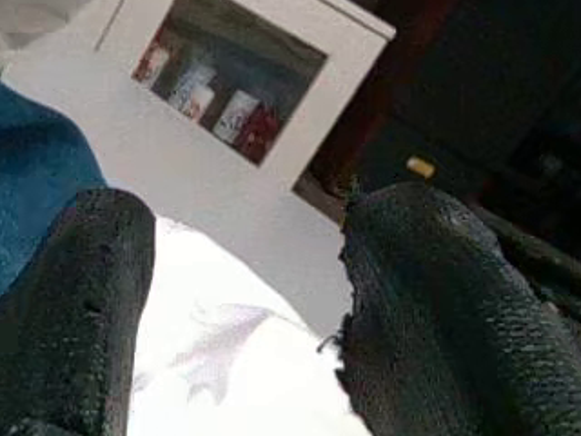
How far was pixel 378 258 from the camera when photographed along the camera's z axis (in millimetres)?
91

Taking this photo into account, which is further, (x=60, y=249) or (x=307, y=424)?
(x=307, y=424)

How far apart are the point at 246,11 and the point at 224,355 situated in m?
0.797

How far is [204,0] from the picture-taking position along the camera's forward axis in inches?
40.26

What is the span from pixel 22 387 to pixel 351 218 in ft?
0.170

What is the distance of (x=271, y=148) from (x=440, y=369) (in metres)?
1.057

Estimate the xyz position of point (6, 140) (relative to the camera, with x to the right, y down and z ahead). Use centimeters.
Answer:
(-13.4, -3.6, 33.2)

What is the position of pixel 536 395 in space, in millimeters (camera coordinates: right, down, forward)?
(20, 14, 65)

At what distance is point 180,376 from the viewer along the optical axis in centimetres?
29.2

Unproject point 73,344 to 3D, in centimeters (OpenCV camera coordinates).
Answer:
(-2.0, 1.1, 6.6)

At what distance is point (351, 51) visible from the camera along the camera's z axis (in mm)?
1078

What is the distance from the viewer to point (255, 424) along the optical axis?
0.301 metres

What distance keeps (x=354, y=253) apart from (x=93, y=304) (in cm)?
4.0

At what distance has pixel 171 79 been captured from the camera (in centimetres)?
110.5

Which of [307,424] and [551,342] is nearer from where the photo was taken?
[551,342]

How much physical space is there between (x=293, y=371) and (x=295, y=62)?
81.4cm

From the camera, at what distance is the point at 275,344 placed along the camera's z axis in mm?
346

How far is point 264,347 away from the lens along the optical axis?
0.340m

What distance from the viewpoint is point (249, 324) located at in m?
0.347
